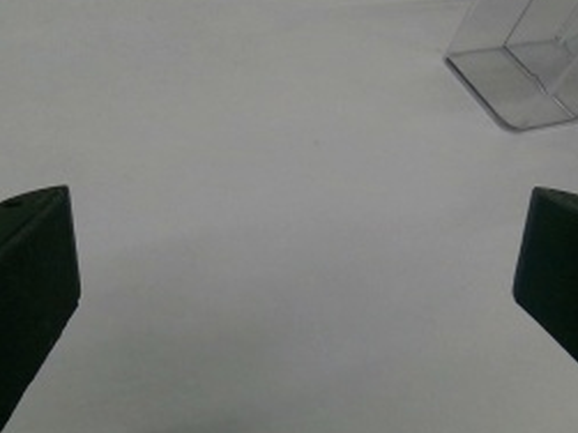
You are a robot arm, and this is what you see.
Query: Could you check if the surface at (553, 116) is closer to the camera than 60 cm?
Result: yes
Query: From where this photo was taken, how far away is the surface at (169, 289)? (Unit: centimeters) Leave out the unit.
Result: 15.7
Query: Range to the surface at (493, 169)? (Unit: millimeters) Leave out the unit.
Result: 218
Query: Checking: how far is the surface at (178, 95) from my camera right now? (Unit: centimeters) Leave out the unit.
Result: 20.7
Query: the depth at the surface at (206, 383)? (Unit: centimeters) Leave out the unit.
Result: 14.3
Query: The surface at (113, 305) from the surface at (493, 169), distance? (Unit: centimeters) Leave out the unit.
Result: 16.3
